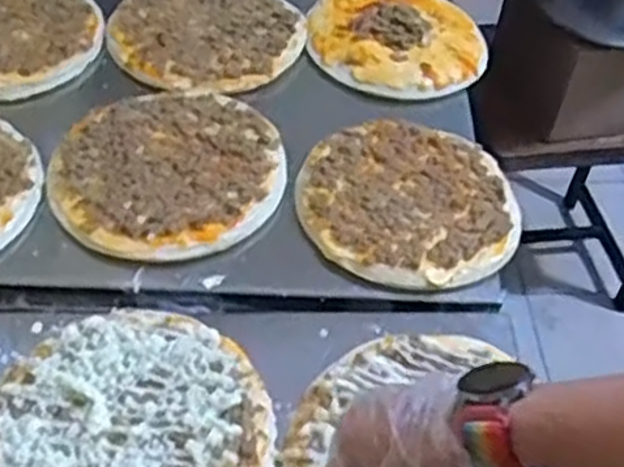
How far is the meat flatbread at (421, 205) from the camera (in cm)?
79.4
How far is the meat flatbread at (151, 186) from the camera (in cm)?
79.9
